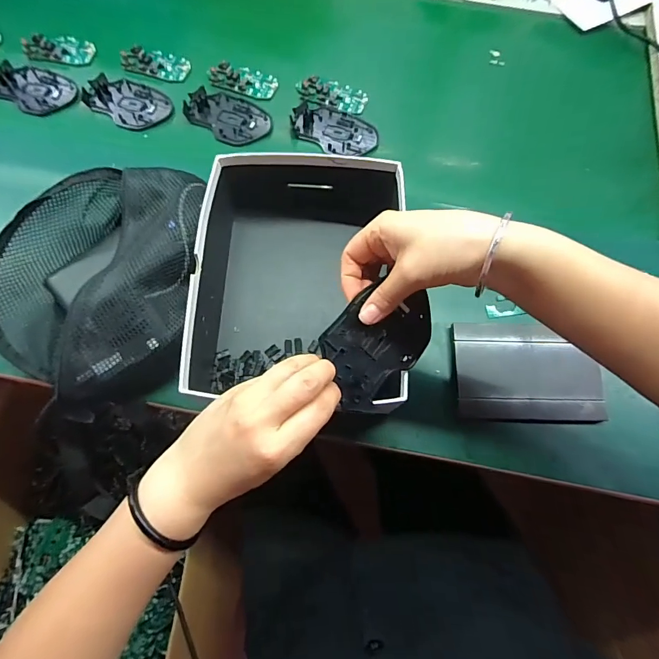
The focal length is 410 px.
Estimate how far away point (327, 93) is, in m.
0.554
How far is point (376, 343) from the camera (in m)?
0.323
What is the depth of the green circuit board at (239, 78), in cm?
56.2
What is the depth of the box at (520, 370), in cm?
43.3
